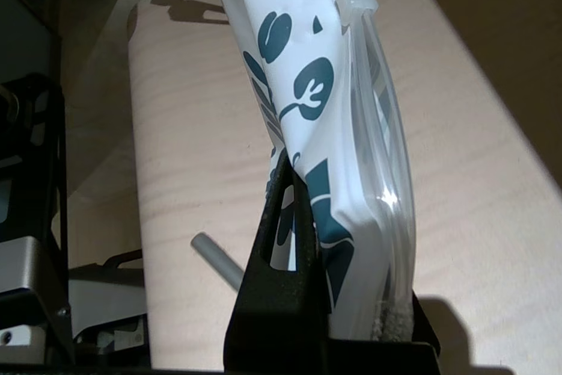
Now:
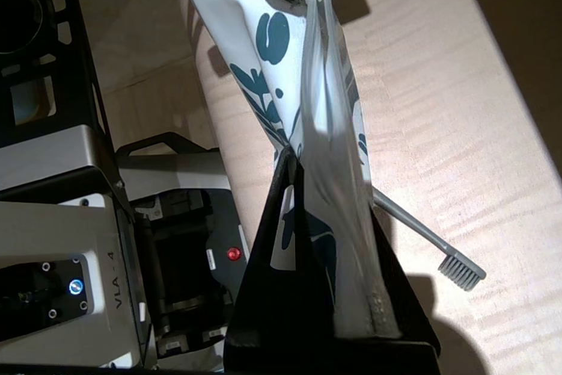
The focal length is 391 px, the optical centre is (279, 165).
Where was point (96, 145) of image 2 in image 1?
[40, 262]
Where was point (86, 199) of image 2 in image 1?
[9, 332]
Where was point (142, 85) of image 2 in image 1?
hidden
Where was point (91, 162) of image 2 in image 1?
[27, 283]
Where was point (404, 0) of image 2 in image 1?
[398, 96]
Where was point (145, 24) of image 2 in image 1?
hidden
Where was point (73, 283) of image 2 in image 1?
out of view
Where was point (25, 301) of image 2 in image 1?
out of view
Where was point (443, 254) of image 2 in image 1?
out of view
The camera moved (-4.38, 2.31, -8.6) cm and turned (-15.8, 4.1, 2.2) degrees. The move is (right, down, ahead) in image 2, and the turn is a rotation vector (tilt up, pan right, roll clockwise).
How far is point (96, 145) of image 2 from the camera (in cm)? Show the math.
Same point in image 1: (40, 262)
Lens distortion: small
With the camera's turn undone = (40, 262) rotated by (15.8, -4.1, -2.2) degrees = (11, 164)
Disparity in x = 11 - 96 = -85 px
Pixels from centre = 11 - 279 = -268 px
Depth = (focal length * move right - pixels from centre * move ahead) / disparity = (391 * (-4.38) - (-268) * (-8.6)) / (-85) = (-1712.58 - 2304.8) / (-85) = -4017.38 / (-85) = 47.3 cm
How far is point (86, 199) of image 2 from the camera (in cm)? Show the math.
Same point in image 1: (9, 332)
Lens distortion: small
With the camera's turn undone = (9, 332) rotated by (15.8, -4.1, -2.2) degrees = (-6, 231)
Disparity in x = -6 - 86 = -92 px
Pixels from centre = -6 - 279 = -285 px
Depth = (focal length * move right - pixels from centre * move ahead) / disparity = (391 * (-4.38) - (-285) * (-8.6)) / (-92) = (-1712.58 - 2451) / (-92) = -4163.58 / (-92) = 45.3 cm
